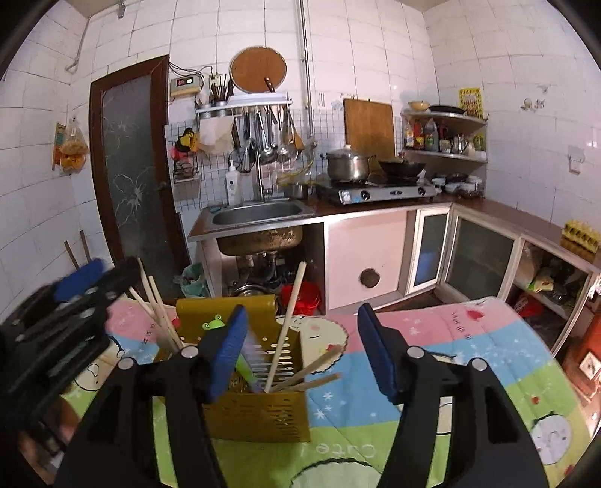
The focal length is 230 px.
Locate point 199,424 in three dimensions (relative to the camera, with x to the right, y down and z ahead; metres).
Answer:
(-0.027, 0.046, 0.042)

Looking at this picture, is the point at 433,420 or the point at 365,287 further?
the point at 365,287

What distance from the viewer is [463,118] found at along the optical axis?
4.050ft

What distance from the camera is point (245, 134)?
1.271 metres

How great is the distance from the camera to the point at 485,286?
3.565 ft

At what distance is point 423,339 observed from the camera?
0.319 metres

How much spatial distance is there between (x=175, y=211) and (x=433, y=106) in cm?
206.3

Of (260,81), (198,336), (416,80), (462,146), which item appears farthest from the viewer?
(416,80)

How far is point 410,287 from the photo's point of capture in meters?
1.412

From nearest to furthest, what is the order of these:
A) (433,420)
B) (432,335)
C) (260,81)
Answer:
(433,420), (432,335), (260,81)

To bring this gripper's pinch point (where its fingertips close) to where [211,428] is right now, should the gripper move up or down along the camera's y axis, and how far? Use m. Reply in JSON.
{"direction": "down", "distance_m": 0.164}

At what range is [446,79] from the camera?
1.400 meters

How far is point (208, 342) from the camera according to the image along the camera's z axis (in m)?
0.080

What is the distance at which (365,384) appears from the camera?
268mm

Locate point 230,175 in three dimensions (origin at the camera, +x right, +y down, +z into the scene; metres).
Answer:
(-0.435, -0.439, 1.330)

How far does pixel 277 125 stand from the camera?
1.310 meters

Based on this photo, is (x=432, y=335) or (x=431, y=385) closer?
(x=431, y=385)

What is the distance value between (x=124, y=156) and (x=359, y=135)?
165.8cm

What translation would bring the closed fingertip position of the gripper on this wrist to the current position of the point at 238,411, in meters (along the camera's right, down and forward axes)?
(-0.058, 0.113, 0.036)

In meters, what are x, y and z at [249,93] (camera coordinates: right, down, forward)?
(-0.329, -0.965, 1.205)

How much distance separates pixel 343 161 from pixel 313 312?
2.835 ft

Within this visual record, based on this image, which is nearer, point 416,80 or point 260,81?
point 260,81

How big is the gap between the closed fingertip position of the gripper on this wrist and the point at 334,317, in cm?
30.3

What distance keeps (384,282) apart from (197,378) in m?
1.482

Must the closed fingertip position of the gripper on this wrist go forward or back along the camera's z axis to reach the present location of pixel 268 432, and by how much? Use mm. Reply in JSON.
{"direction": "forward", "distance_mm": 57}

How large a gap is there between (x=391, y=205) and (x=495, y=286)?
82.7 centimetres

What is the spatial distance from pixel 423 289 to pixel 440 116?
4.339ft
